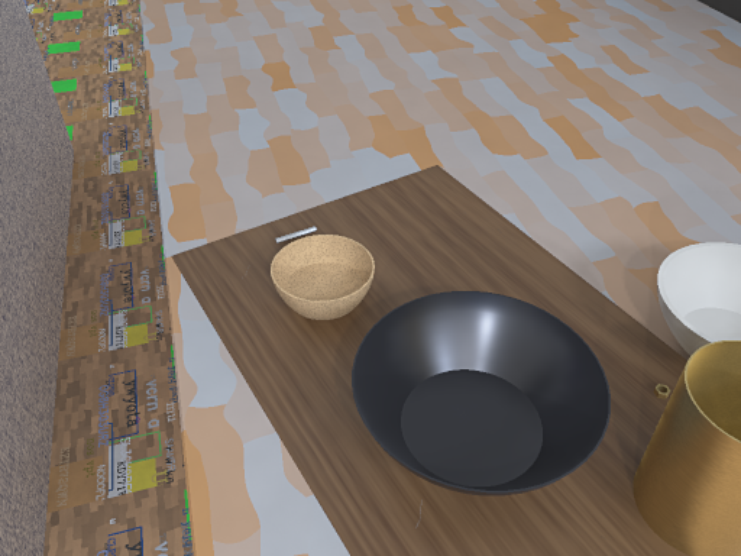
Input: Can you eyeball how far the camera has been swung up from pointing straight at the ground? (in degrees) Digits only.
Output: 48
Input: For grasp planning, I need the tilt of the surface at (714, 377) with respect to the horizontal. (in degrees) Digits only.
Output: 90
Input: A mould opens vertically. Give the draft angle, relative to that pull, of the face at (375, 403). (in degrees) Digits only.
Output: 35
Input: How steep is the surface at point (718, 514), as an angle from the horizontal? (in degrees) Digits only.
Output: 89
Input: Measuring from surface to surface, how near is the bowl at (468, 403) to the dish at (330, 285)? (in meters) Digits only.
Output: 0.058
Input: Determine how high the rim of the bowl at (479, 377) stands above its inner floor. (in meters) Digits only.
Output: 0.050
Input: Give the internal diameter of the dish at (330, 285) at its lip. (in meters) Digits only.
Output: 0.084
